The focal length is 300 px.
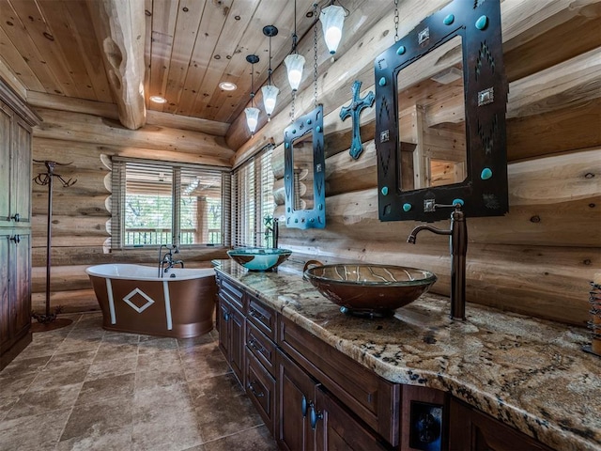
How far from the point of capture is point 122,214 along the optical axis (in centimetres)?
437

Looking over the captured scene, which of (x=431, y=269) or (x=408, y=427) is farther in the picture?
(x=431, y=269)

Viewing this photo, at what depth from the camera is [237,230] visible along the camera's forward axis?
15.6 feet

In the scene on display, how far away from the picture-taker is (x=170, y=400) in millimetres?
2137

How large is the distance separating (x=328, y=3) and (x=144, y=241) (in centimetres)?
392

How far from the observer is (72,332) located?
344 cm

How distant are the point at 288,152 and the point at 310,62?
0.76 metres

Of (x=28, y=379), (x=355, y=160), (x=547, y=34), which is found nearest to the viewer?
(x=547, y=34)

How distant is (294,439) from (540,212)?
1347 millimetres

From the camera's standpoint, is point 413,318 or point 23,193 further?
point 23,193

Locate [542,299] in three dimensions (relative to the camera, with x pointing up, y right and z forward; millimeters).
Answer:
(-261, 856, 1075)

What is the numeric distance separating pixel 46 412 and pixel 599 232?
306 cm

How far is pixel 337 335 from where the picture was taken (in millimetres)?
974

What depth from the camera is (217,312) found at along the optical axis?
2.95 meters

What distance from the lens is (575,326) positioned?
99 cm

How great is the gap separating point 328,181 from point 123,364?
7.82ft

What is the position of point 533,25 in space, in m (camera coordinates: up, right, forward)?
(0.72, 0.84, 1.09)

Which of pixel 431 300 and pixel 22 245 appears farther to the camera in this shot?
pixel 22 245

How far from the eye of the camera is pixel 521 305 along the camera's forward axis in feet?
3.71

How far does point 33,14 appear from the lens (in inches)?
94.0

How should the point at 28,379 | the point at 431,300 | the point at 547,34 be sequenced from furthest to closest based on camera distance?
the point at 28,379 → the point at 431,300 → the point at 547,34

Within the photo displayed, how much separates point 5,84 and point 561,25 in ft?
11.7

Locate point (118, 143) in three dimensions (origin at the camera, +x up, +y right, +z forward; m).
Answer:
(1.17, -2.59, 4.33)
